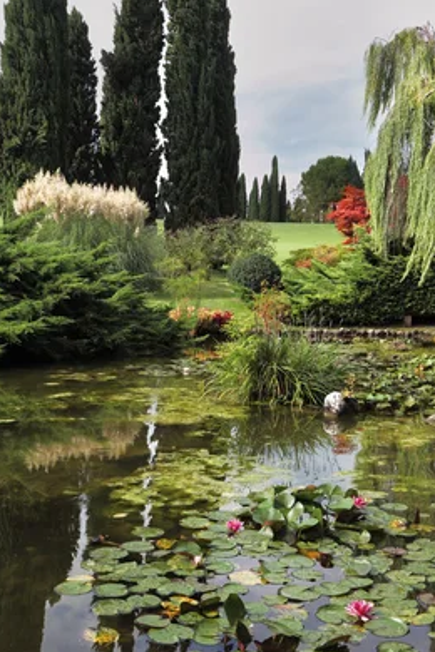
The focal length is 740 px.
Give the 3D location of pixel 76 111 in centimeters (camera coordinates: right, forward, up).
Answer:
(-446, 2319, 678)

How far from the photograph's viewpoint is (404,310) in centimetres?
1206

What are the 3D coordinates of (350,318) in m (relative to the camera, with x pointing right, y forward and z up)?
(2.14, 12.10, 0.12)

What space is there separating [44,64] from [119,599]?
777 inches

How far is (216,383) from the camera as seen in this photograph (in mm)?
6997

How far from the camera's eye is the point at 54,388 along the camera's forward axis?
6.98 meters

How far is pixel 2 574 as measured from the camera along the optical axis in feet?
9.31

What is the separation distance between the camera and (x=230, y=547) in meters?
3.05

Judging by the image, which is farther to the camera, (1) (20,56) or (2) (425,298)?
(1) (20,56)

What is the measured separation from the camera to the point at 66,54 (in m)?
20.7

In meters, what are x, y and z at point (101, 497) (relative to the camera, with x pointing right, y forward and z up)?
(-0.59, 3.77, -0.87)

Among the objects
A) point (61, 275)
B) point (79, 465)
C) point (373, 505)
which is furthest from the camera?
point (61, 275)

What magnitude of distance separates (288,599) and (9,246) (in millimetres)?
6872

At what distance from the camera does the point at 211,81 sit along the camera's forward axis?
22602 millimetres

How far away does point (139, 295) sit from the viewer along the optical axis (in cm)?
960

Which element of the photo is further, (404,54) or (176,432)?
(404,54)

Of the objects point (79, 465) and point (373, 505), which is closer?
point (373, 505)

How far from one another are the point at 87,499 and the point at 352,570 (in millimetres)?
1463

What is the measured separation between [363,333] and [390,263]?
1.33 metres

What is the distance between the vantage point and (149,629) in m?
2.40

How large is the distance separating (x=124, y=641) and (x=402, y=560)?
3.94ft

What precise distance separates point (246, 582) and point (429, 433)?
3.04m

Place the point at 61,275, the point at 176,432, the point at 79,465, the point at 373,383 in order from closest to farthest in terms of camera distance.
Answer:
the point at 79,465, the point at 176,432, the point at 373,383, the point at 61,275
